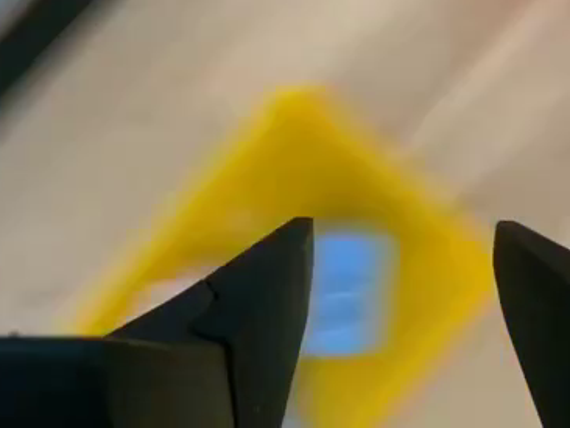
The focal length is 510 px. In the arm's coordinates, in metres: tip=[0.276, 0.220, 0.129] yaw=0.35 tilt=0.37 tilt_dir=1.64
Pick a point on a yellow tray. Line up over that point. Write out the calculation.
Yellow tray: at (304, 168)
Spot straight below the gripper: (348, 193)
Gap right in the picture ≈ -0.021 m
Gap up in the picture ≈ 0.012 m
Picture right, in the arm's axes = (cos(yaw), sin(yaw)) = (cos(0.35), sin(0.35)) = (0.939, 0.343)
Picture up, in the arm's axes = (-sin(yaw), cos(yaw)) = (-0.343, 0.939)
Move = gap right · picture right + gap up · picture up = -0.021 · (0.939, 0.343) + 0.012 · (-0.343, 0.939) = (-0.024, 0.004) m
Goal = tip + move = (0.276, 0.220) + (-0.024, 0.004) = (0.252, 0.224) m
Length of the move = √((-0.024)² + 0.004²) = 0.024 m
Lined up before the move (within 0.02 m)? 0.024 ≥ 0.02, so no
